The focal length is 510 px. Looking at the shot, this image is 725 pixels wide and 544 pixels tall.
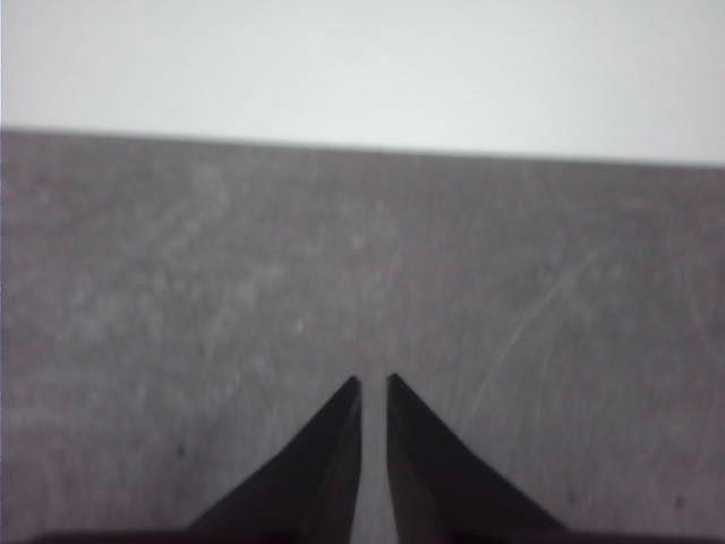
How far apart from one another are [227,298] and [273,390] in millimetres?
108

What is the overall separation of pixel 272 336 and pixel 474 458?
28.3 cm

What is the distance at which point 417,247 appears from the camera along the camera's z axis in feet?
1.546

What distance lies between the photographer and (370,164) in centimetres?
66.1

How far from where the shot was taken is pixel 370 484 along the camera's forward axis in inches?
10.05

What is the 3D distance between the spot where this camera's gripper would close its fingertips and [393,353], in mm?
221

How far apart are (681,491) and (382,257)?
27.3cm

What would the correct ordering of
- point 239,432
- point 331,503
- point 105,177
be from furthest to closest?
point 105,177 → point 239,432 → point 331,503

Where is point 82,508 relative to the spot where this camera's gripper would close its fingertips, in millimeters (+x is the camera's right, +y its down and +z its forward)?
(-136, 81, 115)

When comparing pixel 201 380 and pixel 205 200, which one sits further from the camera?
pixel 205 200

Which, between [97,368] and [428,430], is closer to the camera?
[428,430]

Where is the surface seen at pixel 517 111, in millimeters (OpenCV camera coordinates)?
(190, -207, 669)

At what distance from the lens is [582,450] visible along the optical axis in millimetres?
279

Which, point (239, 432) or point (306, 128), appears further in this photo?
point (306, 128)

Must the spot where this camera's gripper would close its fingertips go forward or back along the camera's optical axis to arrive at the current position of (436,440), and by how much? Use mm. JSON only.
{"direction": "back", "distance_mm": 34}

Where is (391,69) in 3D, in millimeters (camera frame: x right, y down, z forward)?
(25, -257, 656)

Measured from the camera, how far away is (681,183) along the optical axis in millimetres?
639

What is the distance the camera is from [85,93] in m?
0.709

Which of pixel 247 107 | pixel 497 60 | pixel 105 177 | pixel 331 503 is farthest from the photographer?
pixel 247 107

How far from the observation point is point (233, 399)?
0.988 ft

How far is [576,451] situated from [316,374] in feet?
0.510

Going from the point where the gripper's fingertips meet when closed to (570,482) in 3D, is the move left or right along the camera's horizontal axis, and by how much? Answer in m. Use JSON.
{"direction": "right", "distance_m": 0.100}

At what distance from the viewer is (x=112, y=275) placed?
0.411 meters

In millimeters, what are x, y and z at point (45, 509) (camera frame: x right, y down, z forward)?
(-151, 111, 236)

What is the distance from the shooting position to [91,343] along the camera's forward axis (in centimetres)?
33.9

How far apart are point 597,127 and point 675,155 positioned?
0.114 metres

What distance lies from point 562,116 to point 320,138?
32.3cm
